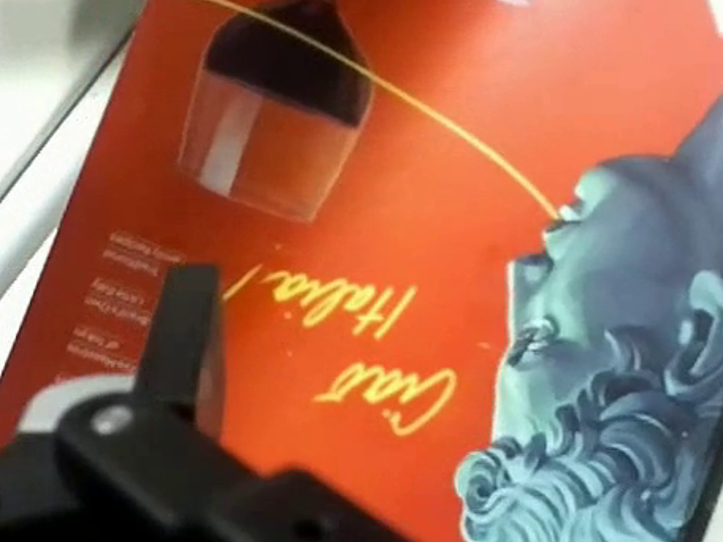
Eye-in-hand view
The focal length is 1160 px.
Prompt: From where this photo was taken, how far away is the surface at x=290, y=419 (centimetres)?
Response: 38.8

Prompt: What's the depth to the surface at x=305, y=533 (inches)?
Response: 3.7

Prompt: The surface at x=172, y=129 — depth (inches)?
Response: 15.4

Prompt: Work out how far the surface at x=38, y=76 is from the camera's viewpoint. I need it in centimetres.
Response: 57.8

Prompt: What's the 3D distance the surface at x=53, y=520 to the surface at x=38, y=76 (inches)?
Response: 19.7

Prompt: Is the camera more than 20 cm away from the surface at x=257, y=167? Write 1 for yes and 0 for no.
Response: 1

